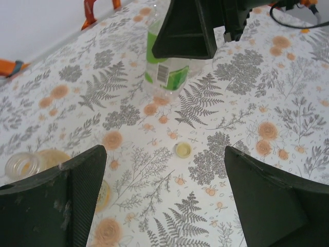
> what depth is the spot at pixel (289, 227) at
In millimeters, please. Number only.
76
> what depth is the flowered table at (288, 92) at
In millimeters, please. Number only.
463
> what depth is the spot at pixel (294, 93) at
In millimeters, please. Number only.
462
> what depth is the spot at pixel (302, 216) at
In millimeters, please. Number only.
68
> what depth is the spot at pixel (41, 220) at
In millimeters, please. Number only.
75
